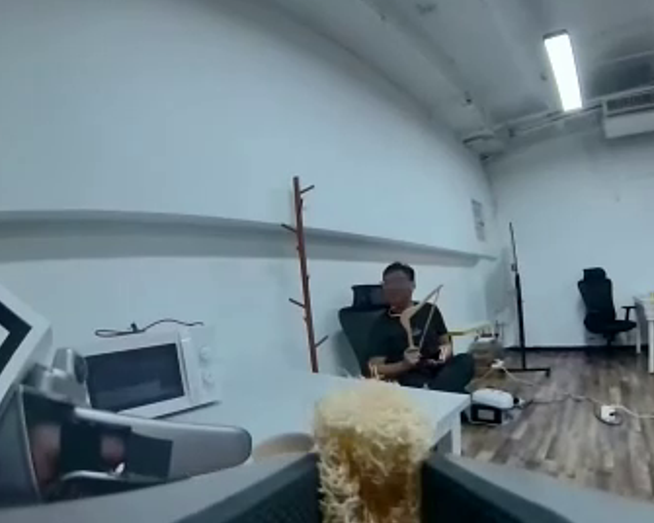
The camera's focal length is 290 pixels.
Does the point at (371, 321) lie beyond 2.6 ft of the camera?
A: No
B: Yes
B
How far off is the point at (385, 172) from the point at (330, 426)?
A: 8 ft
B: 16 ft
A
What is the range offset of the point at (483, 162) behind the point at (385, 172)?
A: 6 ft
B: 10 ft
A
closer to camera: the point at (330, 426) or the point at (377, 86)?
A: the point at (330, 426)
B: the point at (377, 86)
A
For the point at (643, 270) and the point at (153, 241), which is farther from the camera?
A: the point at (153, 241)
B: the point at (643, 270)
B
